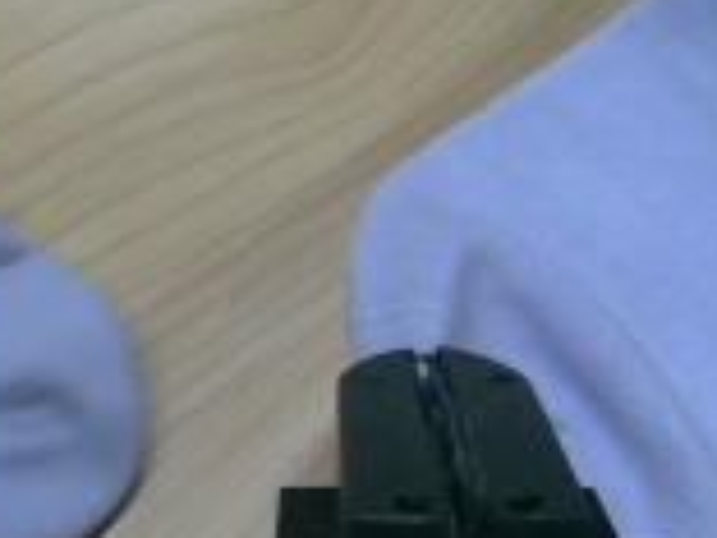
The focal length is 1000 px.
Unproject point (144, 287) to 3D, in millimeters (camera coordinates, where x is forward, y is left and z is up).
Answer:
(180, 39, -4)

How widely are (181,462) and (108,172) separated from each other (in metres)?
0.06

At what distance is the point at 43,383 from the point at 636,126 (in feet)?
0.35

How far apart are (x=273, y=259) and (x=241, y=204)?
0.01 metres

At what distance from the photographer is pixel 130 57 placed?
210 millimetres

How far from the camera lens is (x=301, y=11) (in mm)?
221

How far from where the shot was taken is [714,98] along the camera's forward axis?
17.0cm

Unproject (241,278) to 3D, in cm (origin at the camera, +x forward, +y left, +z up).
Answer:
(18.3, 2.2, -0.2)

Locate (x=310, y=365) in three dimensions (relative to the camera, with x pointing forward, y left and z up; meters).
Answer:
(0.175, 0.009, -0.017)

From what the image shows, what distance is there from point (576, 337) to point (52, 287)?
0.292ft

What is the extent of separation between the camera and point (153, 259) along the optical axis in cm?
18.3

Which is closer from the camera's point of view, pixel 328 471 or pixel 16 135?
pixel 328 471

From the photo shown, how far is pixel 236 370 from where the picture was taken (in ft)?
0.57

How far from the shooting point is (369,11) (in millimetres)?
223

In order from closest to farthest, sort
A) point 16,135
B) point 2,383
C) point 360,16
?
point 2,383, point 16,135, point 360,16

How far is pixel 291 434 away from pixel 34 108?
87 mm

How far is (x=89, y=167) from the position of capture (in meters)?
0.19

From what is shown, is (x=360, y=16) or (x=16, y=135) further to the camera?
(x=360, y=16)

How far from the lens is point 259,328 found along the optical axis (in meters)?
0.18

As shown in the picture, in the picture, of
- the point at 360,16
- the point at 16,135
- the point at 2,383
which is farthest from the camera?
the point at 360,16

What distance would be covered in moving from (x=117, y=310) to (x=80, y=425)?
25 mm

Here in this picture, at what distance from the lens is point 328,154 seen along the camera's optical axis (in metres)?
0.20
